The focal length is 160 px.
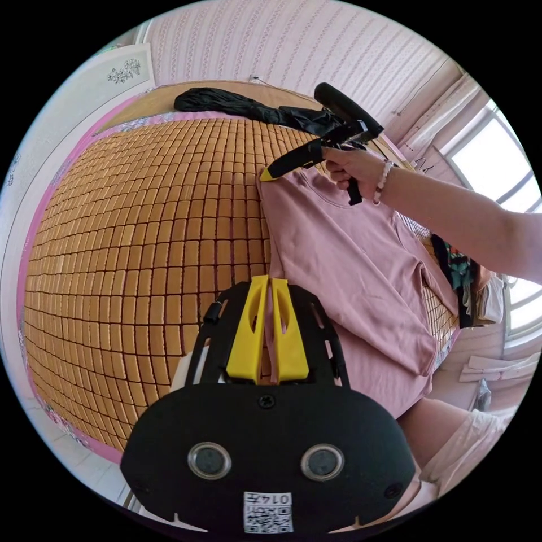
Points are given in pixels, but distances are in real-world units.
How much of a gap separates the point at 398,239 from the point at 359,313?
0.30 m

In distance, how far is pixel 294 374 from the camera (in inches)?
2.37

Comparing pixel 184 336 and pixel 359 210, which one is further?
pixel 359 210

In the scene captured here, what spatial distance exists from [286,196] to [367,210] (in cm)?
23.6

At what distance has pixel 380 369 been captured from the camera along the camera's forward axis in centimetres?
24.0

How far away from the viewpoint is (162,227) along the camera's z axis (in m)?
0.21

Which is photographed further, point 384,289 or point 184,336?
point 384,289

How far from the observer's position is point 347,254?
28.1 cm

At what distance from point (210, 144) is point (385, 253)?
510mm

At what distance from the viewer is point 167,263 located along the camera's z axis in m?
0.20

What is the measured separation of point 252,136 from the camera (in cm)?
34.4

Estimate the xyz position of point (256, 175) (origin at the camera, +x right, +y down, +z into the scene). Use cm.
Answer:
(-3.5, -21.3, 29.3)

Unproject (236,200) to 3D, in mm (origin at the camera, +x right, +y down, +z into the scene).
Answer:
(-66, -135, 258)

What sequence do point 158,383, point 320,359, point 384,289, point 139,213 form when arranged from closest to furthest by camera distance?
point 320,359
point 158,383
point 139,213
point 384,289

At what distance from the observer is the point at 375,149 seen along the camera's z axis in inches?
26.26

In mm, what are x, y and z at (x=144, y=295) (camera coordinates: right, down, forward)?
(-178, 25, 177)

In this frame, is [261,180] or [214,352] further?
[261,180]

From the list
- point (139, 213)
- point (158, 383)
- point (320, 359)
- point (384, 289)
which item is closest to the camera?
point (320, 359)

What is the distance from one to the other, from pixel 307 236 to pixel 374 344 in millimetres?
230

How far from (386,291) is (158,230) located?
1.455 feet

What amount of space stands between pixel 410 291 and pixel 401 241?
152mm

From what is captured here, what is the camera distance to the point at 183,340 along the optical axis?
0.18 metres

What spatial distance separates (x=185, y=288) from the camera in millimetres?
196
